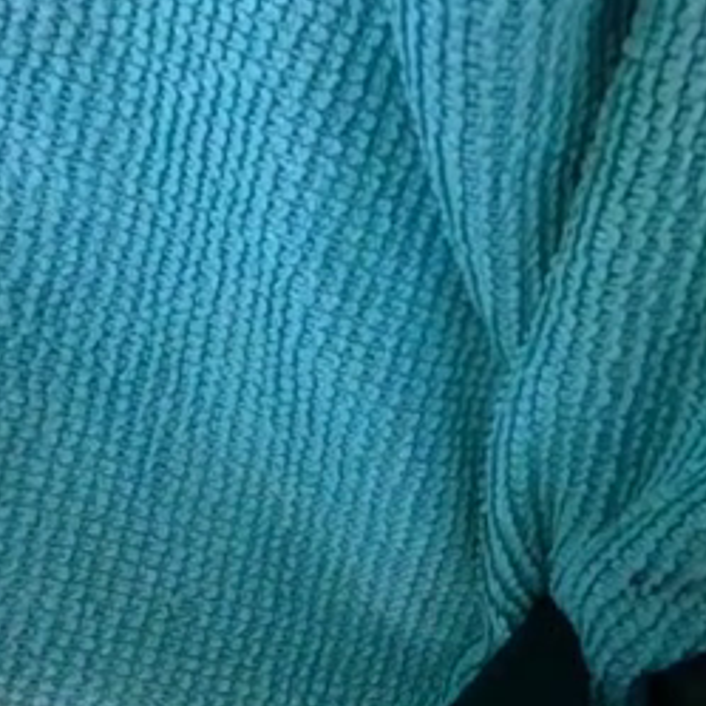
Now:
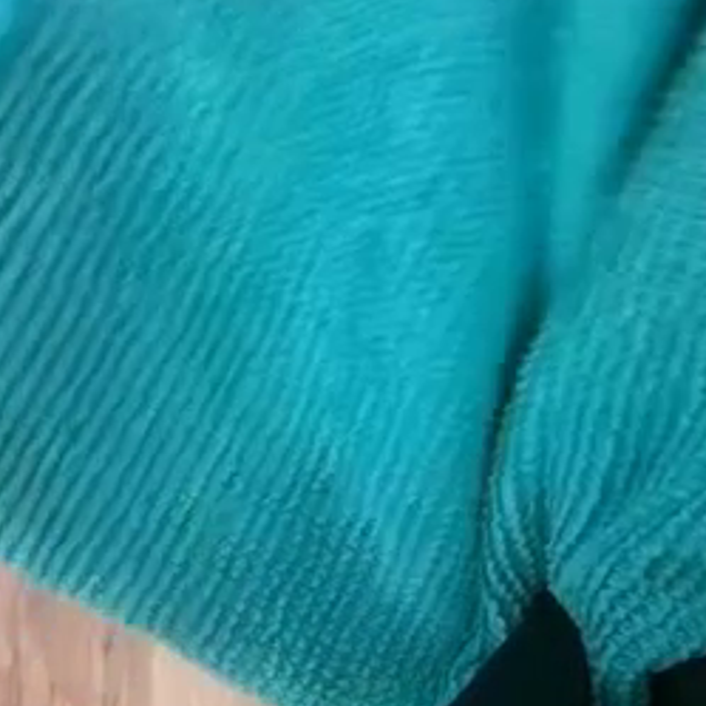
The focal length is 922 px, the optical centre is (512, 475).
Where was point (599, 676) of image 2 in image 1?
on the gripper
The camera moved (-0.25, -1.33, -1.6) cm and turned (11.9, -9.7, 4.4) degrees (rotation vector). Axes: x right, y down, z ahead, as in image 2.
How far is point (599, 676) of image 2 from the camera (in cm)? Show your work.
In image 1: it moves with the camera, so can't triangulate
Depth: about 8.6 cm
